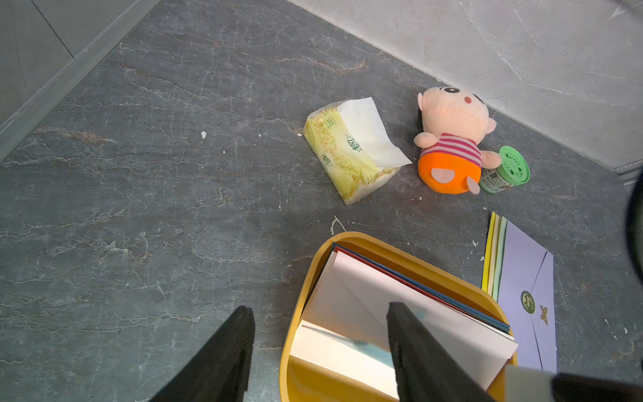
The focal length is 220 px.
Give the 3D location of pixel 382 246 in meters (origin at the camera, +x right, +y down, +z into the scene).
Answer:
(0.066, 0.053, 0.238)

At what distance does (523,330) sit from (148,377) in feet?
1.55

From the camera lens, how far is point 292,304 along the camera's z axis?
0.841ft

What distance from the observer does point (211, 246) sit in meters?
0.25

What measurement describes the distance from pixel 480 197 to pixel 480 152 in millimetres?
96

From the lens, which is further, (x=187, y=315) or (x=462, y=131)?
(x=462, y=131)

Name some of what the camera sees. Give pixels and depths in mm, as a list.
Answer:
- green jar [508,170]: 379 mm
- plush doll [449,139]: 342 mm
- lilac envelope [521,271]: 369 mm
- yellow tissue pack [351,149]: 301 mm

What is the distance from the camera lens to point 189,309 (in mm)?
227

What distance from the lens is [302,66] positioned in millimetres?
394

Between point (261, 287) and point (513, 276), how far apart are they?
0.39m

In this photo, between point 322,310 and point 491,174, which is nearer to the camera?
point 322,310

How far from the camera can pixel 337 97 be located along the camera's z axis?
39.2 cm

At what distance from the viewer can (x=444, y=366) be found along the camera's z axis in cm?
6.2

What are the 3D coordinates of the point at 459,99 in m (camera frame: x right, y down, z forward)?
(0.215, -0.134, 0.349)

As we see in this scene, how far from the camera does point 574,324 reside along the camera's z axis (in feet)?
1.21

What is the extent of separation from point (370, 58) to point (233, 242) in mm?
417

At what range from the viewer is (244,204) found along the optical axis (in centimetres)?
28.0

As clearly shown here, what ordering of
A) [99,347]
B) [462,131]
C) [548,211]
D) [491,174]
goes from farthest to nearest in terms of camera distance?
[548,211] → [491,174] → [462,131] → [99,347]
